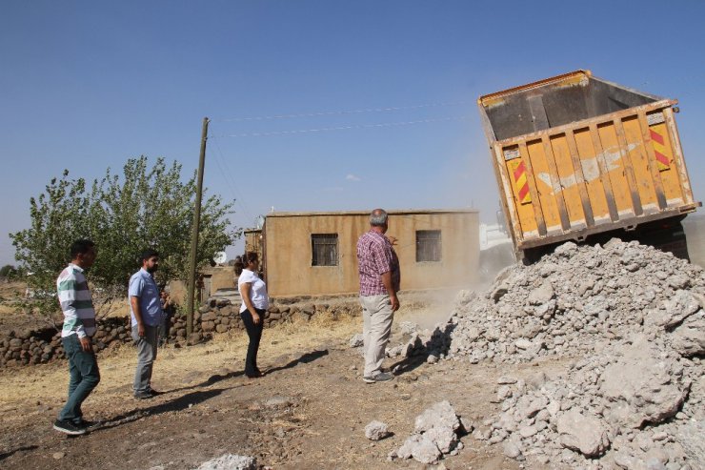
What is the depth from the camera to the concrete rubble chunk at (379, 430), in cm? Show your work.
Opposite edges: (364, 432), (391, 432)
Physical size across the line of sight ~ 20.3 cm
Apparent size = 391 - 364 = 27 px
Focal length ~ 550 px
Depth = focal length * physical size / apparent size = 550 * 20.3 / 27 = 413.5 cm
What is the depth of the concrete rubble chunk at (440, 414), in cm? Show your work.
Opposite edges: (414, 423), (460, 421)
Physical size across the line of sight ~ 33.2 cm
Apparent size = sqrt((460 - 414)**2 + (423 - 421)**2) = 46 px
Depth = focal length * physical size / apparent size = 550 * 33.2 / 46 = 397.0 cm
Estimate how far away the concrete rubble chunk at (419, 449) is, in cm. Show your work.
Opposite edges: (400, 446), (441, 456)
Physical size across the line of sight ~ 28.5 cm
Apparent size = sqrt((441 - 400)**2 + (456 - 446)**2) = 42 px
Depth = focal length * physical size / apparent size = 550 * 28.5 / 42 = 373.2 cm
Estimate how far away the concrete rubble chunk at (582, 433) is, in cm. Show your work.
Opposite edges: (557, 431), (607, 431)
Physical size across the line of sight ~ 30.6 cm
Apparent size = 607 - 557 = 50 px
Depth = focal length * physical size / apparent size = 550 * 30.6 / 50 = 336.6 cm
